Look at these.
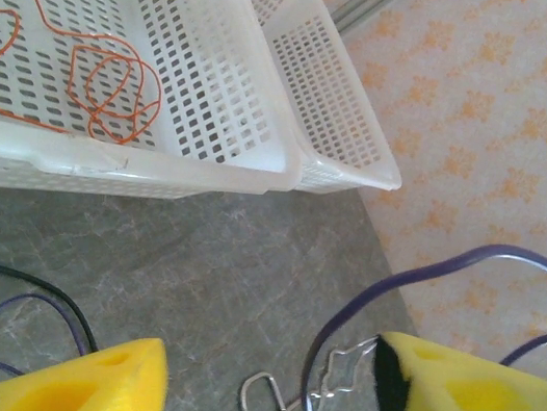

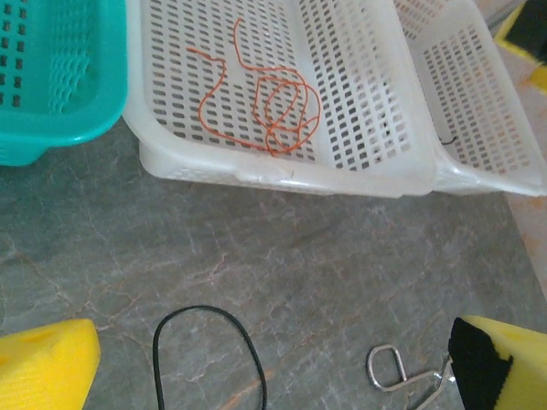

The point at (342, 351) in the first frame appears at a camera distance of 17.4 in.
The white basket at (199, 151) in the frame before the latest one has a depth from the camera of 13.3 in.
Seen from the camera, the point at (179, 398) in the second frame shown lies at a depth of 9.2 in.
